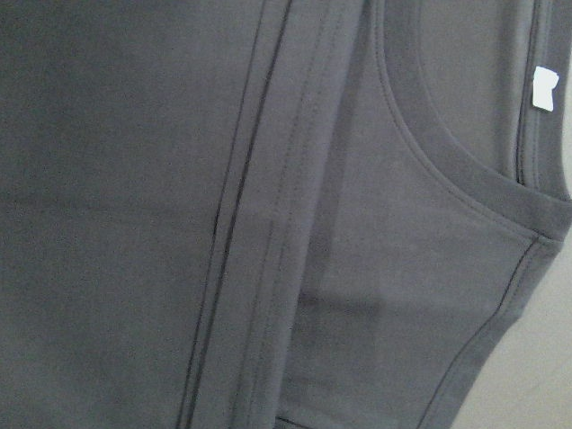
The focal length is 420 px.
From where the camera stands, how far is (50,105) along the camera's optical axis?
15.9cm

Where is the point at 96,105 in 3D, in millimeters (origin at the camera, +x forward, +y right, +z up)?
(162, -74, 42)

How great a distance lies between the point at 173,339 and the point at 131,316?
0.019 metres

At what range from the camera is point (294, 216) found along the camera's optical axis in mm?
176

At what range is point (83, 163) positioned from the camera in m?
0.161

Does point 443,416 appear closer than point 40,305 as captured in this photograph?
No

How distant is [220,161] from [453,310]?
0.403ft

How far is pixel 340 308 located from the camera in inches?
7.02

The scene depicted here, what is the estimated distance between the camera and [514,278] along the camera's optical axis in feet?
0.636

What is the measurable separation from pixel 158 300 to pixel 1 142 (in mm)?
84

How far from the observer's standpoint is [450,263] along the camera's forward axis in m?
0.188

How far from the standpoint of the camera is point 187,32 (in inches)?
6.63

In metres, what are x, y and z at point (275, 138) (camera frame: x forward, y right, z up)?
(0.175, -0.004, 0.032)

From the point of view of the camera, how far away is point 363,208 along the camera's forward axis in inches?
7.13

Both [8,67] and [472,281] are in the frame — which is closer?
[8,67]

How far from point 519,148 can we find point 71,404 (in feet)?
0.729

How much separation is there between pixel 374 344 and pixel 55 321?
13.0 centimetres

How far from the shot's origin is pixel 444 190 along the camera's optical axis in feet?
0.618

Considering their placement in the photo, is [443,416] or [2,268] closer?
[2,268]

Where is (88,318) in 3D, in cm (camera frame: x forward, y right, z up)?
(16.2, -7.7, -4.1)

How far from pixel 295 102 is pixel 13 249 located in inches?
4.90
